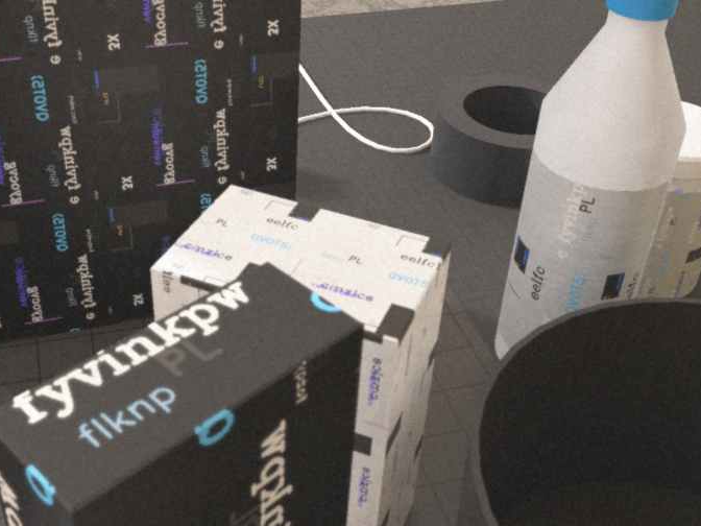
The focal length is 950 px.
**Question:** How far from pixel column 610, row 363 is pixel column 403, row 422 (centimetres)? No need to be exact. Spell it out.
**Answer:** Eleven centimetres

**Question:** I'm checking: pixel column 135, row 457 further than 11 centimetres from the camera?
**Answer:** Yes

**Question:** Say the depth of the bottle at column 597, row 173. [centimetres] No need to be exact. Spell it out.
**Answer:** Forty-four centimetres

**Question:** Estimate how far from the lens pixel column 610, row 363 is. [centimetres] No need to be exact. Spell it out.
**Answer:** Forty-two centimetres

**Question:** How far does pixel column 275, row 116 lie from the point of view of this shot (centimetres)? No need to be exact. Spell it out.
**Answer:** Fifty centimetres

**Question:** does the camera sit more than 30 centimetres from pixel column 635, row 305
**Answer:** Yes

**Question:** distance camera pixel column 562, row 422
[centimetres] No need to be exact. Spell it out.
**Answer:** Forty-three centimetres

